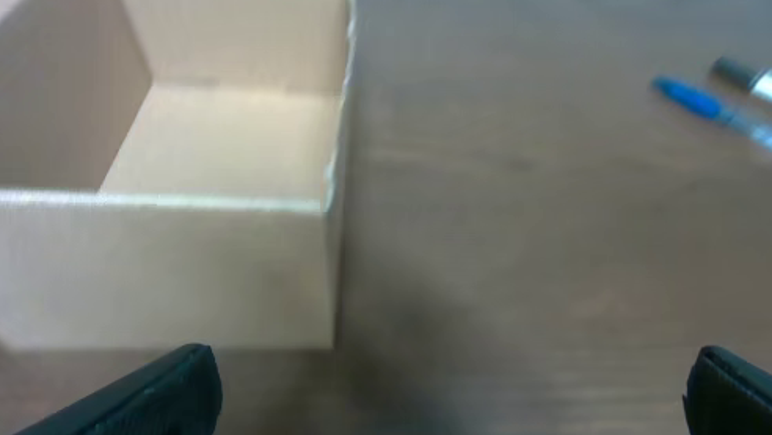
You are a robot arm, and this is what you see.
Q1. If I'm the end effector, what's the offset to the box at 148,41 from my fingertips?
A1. Looks like 18.5 cm to the left, 1.9 cm up and 25.0 cm forward.

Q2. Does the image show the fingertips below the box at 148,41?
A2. Yes.

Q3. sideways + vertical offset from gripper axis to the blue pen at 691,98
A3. In gripper coordinates, pointing the fingers straight at the blue pen at 691,98 calls for a shift of 19.1 cm to the right and 3.6 cm down.

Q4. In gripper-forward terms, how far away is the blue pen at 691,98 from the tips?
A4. 32.2 cm in the pointing direction.

